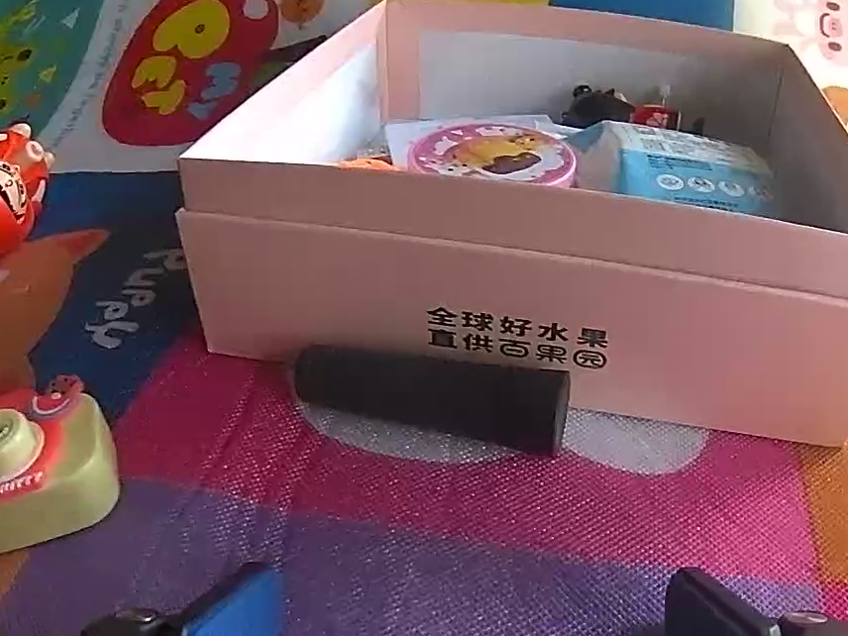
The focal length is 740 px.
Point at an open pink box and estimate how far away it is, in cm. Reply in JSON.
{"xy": [537, 269], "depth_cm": 18.1}
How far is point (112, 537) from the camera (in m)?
0.169
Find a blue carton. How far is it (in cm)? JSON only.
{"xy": [686, 170], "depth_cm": 22.7}
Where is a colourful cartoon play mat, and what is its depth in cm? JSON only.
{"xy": [557, 527], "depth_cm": 17.7}
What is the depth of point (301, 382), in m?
0.205
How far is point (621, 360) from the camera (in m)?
0.192
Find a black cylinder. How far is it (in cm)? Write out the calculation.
Location: (435, 398)
Edges: (423, 432), (433, 355)
Size in the image = sqrt((433 - 423)**2 + (432 - 355)**2) = 78 px
Physical size ~ 2.1 cm
Distance = focal length * physical size / size in the image = 740 * 2.1 / 78 = 19.9 cm
